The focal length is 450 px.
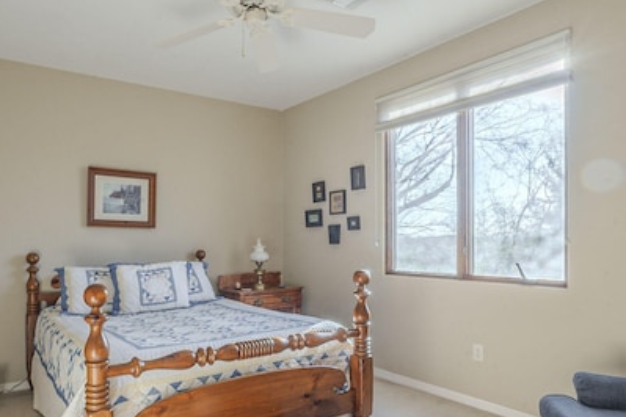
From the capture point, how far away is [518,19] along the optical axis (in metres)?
3.20

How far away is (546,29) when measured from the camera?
3072 millimetres

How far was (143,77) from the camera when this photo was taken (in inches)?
153

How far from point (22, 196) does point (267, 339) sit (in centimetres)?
248

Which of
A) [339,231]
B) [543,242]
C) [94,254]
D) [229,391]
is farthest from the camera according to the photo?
[339,231]

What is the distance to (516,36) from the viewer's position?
3.20 metres

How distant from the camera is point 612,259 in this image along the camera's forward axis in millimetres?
2734

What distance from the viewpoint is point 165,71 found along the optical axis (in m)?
3.77

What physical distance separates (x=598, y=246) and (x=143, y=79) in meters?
3.58

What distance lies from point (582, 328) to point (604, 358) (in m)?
0.18

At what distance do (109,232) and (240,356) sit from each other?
229 centimetres

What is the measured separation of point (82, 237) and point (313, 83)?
250 centimetres

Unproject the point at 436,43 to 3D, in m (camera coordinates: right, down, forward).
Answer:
(0.88, -1.20, 3.58)

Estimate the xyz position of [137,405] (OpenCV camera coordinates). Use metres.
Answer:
(-0.76, 0.85, 1.79)

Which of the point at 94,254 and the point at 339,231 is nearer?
the point at 94,254

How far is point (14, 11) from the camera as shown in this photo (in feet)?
8.72

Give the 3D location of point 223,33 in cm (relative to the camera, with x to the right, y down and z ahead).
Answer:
(-64, -120, 316)

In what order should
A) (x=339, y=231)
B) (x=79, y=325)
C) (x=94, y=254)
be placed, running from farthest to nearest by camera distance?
(x=339, y=231)
(x=94, y=254)
(x=79, y=325)

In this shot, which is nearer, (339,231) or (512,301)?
(512,301)

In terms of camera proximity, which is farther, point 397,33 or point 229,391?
point 397,33

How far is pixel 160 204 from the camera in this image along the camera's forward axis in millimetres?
4093

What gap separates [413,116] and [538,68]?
0.87m

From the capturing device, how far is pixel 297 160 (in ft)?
15.9
